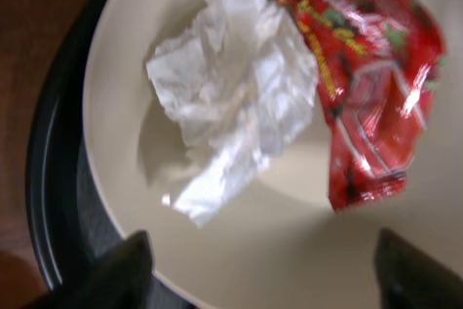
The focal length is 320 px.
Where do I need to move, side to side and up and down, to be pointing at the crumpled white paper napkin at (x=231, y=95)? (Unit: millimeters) 14 mm to the left and 30 mm up
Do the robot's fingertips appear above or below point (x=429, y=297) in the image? Above
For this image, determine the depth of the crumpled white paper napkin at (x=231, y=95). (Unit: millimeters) Around 129 mm
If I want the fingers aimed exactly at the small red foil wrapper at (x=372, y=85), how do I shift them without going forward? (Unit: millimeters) 47 mm to the right and 31 mm up
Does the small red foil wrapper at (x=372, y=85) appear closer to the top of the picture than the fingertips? Yes
